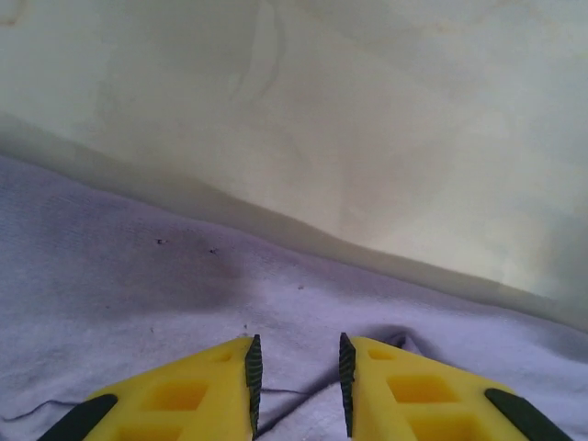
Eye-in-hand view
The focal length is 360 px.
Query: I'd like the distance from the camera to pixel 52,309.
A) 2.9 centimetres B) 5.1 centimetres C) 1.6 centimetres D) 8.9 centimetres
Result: D
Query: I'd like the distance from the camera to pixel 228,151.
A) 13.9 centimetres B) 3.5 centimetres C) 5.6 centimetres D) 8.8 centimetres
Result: D
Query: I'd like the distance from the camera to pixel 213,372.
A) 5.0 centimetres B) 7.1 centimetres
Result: B
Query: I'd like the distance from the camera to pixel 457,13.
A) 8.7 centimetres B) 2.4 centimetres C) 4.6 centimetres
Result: A
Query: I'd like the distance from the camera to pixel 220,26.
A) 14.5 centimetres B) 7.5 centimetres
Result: B
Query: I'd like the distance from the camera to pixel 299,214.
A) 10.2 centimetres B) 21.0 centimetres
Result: A
